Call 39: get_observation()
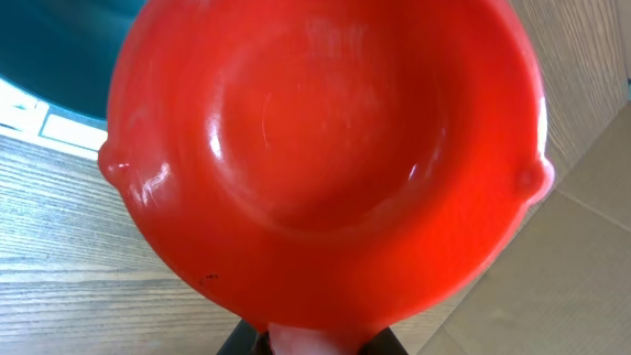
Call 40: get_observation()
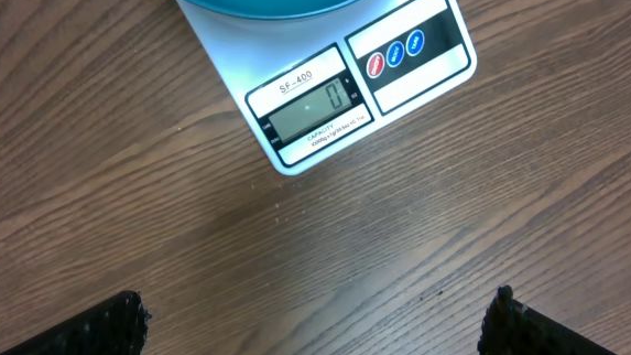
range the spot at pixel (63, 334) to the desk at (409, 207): 230 millimeters.
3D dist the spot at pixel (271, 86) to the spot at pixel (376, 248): 139 millimeters.
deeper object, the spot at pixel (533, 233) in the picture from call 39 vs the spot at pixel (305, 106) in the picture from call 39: The spot at pixel (533, 233) in the picture from call 39.
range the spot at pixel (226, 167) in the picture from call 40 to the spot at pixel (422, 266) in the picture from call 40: 165 millimeters.
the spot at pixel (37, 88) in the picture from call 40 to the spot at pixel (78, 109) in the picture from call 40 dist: 30 millimeters.
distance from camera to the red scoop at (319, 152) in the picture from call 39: 97 millimeters.
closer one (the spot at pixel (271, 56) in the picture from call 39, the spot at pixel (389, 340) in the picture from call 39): The spot at pixel (389, 340) in the picture from call 39.
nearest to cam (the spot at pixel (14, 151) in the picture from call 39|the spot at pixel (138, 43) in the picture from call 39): The spot at pixel (138, 43) in the picture from call 39.
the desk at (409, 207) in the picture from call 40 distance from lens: 264 millimeters.
